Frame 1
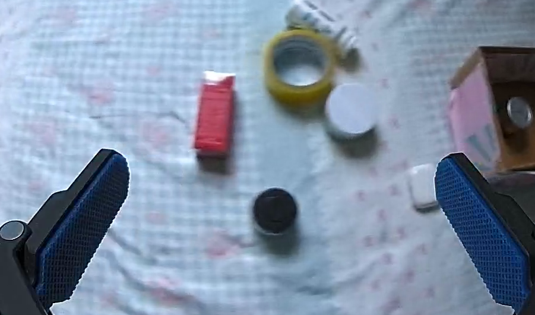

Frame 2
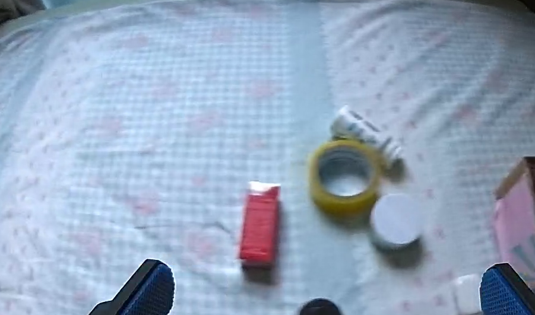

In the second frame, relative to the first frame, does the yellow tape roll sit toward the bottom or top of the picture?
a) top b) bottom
b
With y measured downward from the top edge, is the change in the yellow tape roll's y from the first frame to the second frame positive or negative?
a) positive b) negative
a
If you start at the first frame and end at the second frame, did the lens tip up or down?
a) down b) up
b
